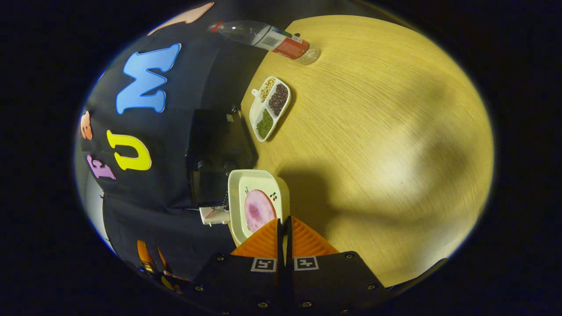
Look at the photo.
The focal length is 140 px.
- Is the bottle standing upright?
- No, the bottle is lying on its side.
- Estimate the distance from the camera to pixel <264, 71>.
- 36.7 centimeters.
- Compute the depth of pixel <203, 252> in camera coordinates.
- 97.0 centimeters.
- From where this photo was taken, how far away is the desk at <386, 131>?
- 12.2 centimeters.
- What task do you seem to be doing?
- Handling a tray with a round pink item
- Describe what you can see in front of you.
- I see a light wooden table with a clear bottle, a divided tray of small items and a pale tray holding a round pink item near my orange-tipped gripper, with colourful letters on a dark surface to the left.
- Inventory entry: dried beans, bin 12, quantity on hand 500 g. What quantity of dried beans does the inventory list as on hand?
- 500 g
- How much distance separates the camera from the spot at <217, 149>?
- 32.2 centimeters.
